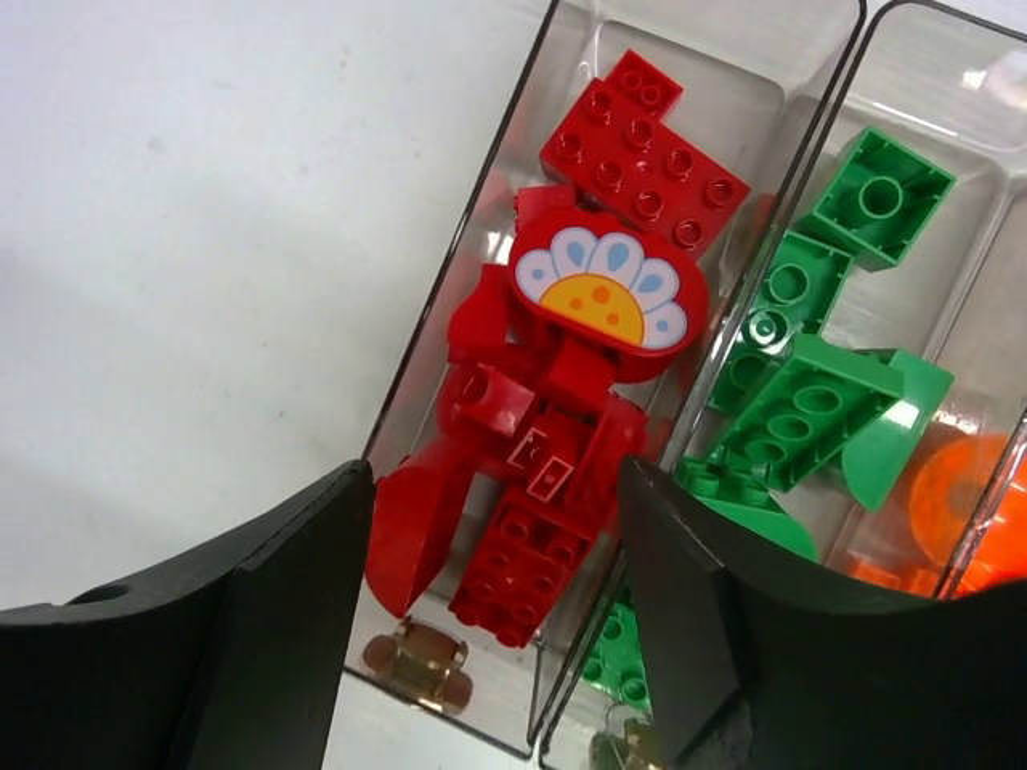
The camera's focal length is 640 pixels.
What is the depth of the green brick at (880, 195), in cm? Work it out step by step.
True size ≈ 3.4 cm
Opposite edges: (846, 250), (909, 150)
Apparent size = √((909 − 846)² + (250 − 150)²) = 118 px
Depth = focal length × true size / apparent size = 640 × 3.4 / 118 = 18.4 cm
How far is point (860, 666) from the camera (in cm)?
4.9
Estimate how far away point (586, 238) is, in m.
0.20
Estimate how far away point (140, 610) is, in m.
0.06
